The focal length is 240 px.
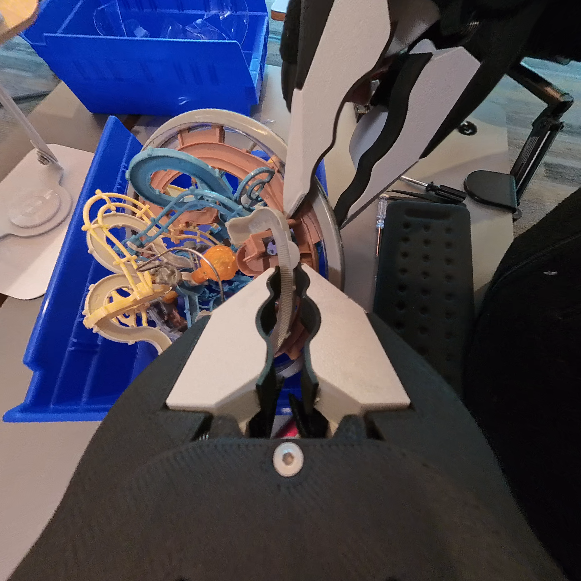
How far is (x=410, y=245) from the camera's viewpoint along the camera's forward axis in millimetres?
291

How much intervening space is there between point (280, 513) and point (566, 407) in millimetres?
177

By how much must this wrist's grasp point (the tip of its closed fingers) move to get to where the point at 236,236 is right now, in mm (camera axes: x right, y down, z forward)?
(-31, -15, -12)

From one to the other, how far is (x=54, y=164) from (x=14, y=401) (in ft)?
1.01

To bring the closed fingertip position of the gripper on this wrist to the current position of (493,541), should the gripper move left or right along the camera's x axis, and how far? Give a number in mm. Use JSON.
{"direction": "right", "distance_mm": 33}

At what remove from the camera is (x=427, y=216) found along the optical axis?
30.5 centimetres

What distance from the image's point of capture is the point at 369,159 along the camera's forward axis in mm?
131

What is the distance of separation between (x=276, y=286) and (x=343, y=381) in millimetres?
61

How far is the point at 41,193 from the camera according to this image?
329 millimetres

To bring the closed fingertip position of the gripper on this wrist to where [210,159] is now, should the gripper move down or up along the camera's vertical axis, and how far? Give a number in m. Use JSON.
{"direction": "up", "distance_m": 0.070}

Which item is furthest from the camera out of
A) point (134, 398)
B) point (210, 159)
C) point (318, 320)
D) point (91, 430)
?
point (91, 430)

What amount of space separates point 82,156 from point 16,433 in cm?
36.4

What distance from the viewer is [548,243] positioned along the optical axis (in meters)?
0.17

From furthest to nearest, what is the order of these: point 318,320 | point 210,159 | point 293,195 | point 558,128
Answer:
1. point 558,128
2. point 210,159
3. point 293,195
4. point 318,320

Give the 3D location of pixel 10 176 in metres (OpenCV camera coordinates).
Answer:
(-0.400, -0.163, 0.348)

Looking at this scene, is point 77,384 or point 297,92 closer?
point 297,92

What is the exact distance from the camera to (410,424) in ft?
0.19

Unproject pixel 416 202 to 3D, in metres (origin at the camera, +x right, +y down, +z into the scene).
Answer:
(0.163, -0.114, 0.316)

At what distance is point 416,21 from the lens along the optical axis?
0.340ft

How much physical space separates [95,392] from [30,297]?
7.15 inches

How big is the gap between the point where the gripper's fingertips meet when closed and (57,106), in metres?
0.55

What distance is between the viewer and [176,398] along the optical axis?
6.4cm

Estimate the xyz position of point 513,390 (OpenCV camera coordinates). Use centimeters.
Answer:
(15.4, 6.9, 16.9)

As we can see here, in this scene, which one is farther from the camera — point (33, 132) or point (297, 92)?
point (33, 132)

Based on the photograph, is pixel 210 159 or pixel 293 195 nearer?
pixel 293 195

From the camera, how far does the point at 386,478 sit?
46mm

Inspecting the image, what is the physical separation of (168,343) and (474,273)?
0.34 metres
